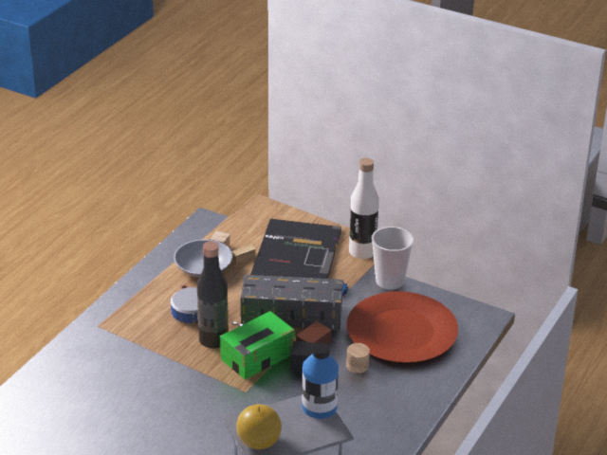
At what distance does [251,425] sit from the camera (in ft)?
8.060

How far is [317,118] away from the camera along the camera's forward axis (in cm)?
339.6

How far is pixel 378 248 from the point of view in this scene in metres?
2.964

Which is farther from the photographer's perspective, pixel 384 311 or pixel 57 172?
pixel 57 172

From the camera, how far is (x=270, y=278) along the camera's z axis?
2.935 metres

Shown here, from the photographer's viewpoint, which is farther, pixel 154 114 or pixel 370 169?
pixel 154 114

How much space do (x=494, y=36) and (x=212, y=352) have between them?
897 millimetres

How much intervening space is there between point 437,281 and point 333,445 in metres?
1.020

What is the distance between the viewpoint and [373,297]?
2.980 meters

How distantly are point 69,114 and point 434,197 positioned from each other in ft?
7.511

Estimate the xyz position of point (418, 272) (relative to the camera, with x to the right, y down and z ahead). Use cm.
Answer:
(28.0, 10.9, 348.3)

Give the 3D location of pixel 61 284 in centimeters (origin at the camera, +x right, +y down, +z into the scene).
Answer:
(-75.0, 17.8, 443.8)

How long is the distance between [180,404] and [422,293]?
59.8cm

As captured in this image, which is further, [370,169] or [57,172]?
[57,172]

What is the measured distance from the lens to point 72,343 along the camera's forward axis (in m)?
2.868

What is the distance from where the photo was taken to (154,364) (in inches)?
110.99

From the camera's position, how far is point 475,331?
2915 mm

